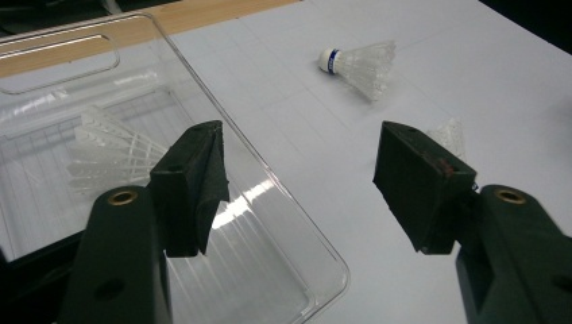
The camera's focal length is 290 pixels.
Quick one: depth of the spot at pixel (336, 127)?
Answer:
That's 29.7 cm.
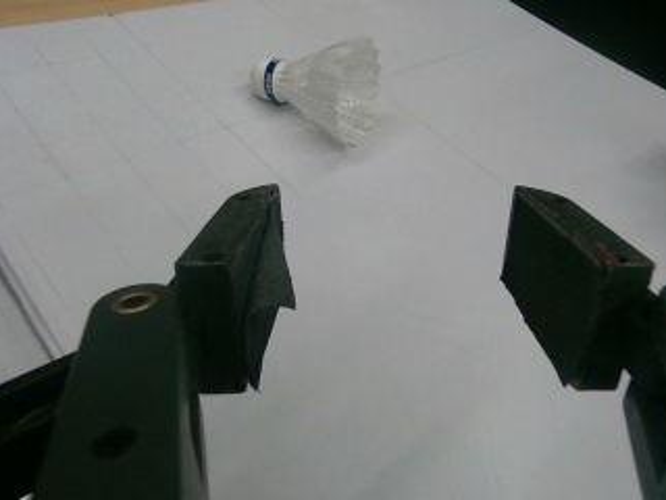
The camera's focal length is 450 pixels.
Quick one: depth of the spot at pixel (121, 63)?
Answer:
That's 30.8 cm.
